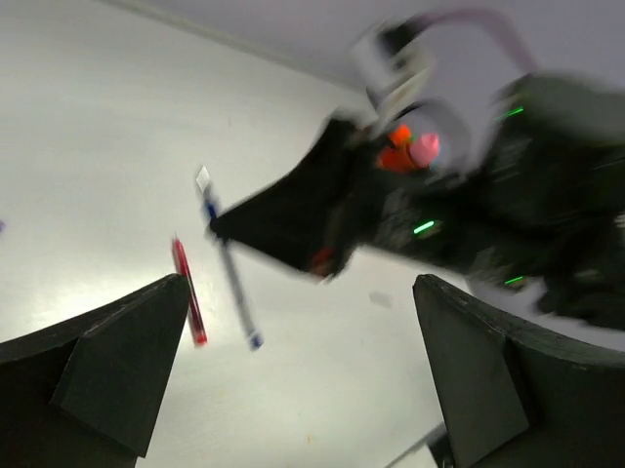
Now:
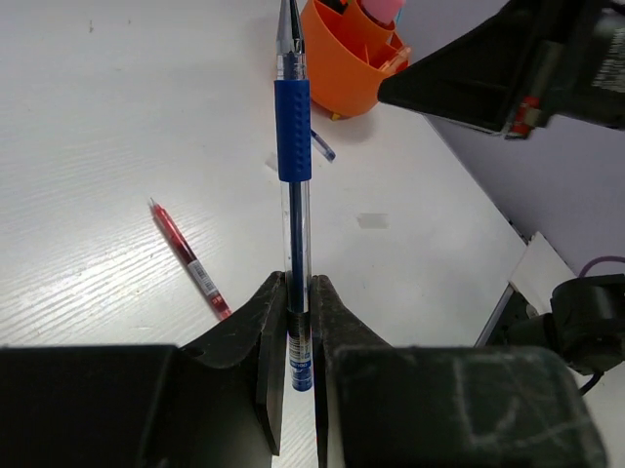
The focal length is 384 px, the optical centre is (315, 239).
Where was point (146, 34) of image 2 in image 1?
[262, 131]
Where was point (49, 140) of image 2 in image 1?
[190, 180]
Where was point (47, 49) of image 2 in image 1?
[204, 127]
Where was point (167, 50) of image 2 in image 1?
[272, 144]
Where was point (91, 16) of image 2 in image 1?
[233, 113]
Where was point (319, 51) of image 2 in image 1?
hidden
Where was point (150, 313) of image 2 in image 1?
[217, 304]
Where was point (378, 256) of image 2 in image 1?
[379, 327]
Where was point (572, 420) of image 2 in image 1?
on the gripper
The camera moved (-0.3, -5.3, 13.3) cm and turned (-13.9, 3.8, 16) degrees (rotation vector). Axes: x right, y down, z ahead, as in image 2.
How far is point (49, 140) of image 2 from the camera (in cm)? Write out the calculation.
Match in image 1: (190, 180)
Lens distortion: small
Without the rotation = (190, 180) rotated by (13.9, -3.8, -16) degrees = (127, 122)
Disparity in x = 127 - 49 = 78 px
Pixels from centre = 127 - 315 = -188 px
Depth = (focal length * move right - pixels from centre * move ahead) / disparity = (384 * (-0.3) - (-188) * 13.3) / 78 = (-115.2 - (-2500.4)) / 78 = 2385.2 / 78 = 30.6 cm
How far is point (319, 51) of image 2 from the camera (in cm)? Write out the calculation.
Match in image 1: hidden, so can't triangulate
Estimated depth ≈ 44.0 cm
